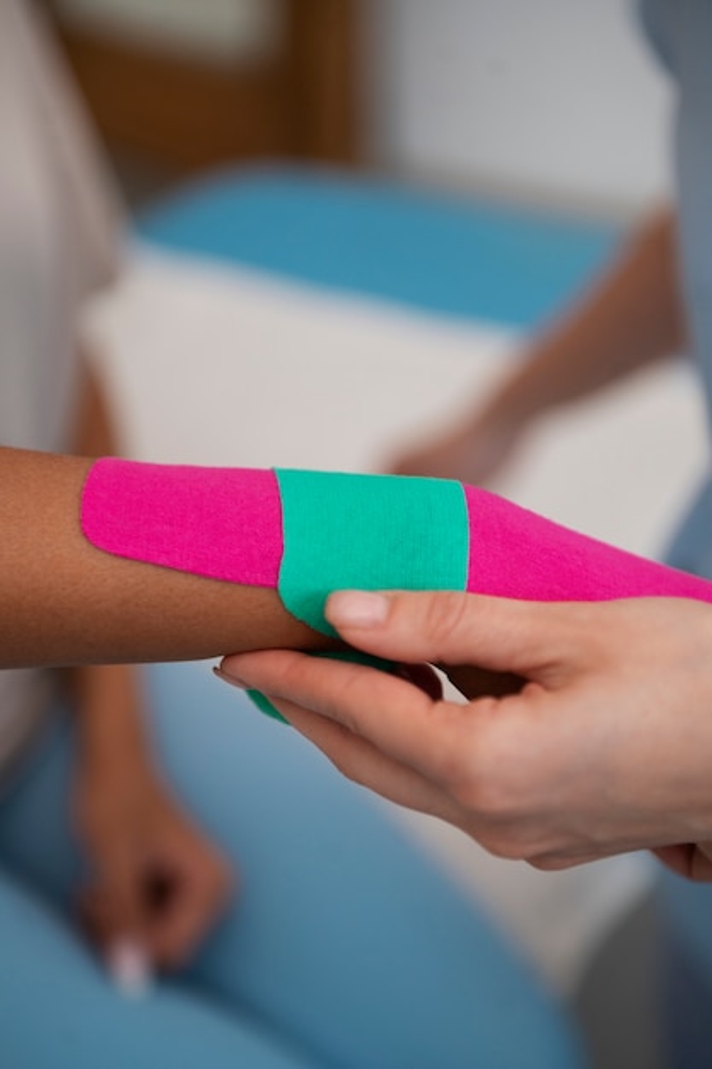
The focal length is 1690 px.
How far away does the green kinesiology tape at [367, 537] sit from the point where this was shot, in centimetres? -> 45.5
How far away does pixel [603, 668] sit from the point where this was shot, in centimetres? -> 43.4
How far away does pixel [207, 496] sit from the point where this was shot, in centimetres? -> 45.6
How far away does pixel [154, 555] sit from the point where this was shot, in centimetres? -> 45.5
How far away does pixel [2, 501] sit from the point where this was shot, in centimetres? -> 45.1
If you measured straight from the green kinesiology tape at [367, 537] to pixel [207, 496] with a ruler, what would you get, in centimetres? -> 4.5
